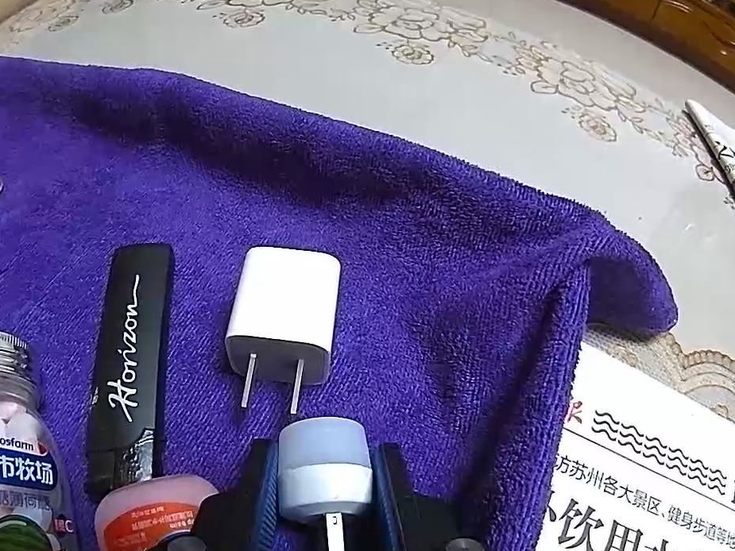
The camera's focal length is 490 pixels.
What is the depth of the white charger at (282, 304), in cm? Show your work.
Real span: about 3.5 cm
Opposite edges: (274, 381), (289, 249)
Span in pixels = sqrt((289 - 274)^2 + (381 - 249)^2) = 133 px
Distance from the camera = focal length * real span / span in pixels = 490 * 3.5 / 133 = 12.9 cm
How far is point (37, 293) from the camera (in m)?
0.149
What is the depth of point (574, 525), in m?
0.125
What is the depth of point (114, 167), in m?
0.177
